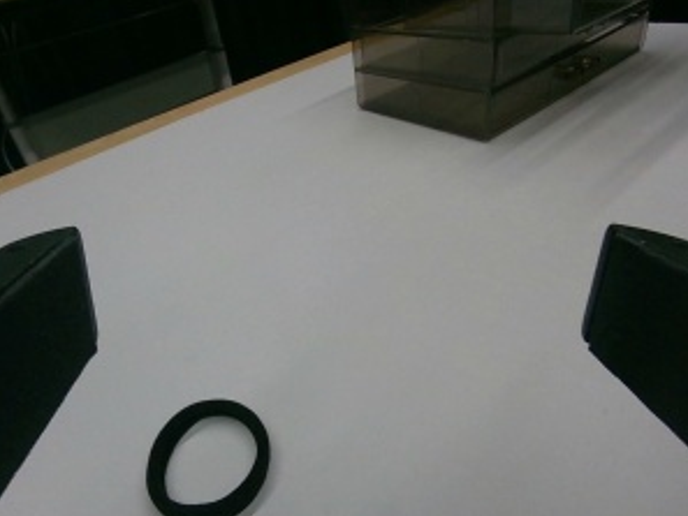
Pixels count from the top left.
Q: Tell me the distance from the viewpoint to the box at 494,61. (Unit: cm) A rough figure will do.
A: 34 centimeters.
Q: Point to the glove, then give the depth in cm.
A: This photo doesn't show any glove.
